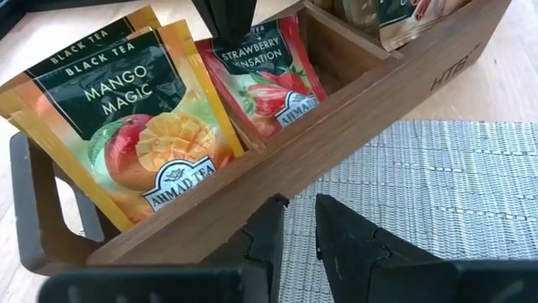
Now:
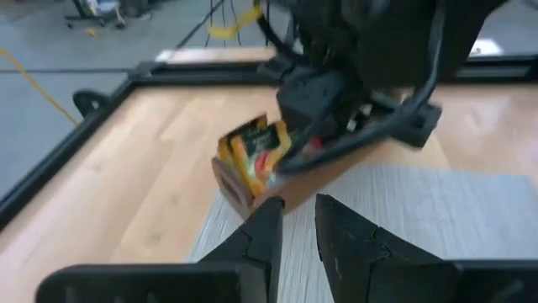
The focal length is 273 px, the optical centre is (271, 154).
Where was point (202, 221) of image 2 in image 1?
out of view
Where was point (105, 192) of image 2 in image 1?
out of view
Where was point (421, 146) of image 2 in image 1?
moved
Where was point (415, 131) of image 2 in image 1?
moved
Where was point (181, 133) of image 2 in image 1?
hidden
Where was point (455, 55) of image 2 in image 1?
moved
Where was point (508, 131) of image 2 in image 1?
out of view
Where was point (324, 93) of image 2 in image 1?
out of view
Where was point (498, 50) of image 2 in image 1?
out of view
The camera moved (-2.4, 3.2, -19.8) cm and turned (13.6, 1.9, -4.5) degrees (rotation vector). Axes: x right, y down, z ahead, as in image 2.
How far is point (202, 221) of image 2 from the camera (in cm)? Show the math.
Match in image 1: out of view, so can't triangulate
Estimated depth ≈ 30.9 cm
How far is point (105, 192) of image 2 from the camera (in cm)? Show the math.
Match in image 1: out of view, so can't triangulate
Estimated depth ≈ 35.5 cm
